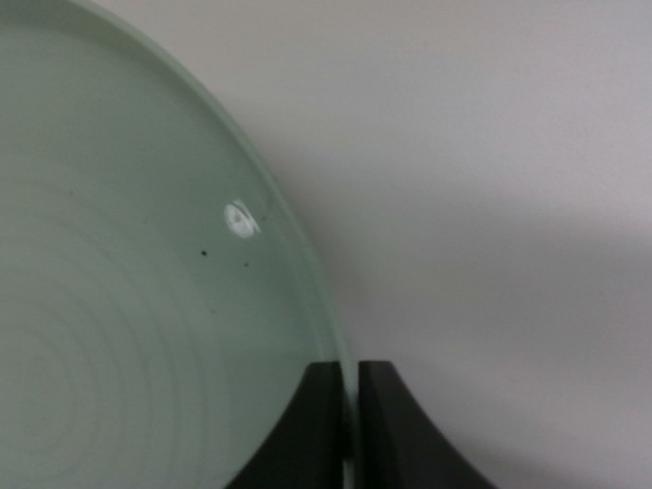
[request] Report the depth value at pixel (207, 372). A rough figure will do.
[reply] ~129 millimetres
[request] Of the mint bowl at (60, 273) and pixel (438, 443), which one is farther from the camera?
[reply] the mint bowl at (60, 273)
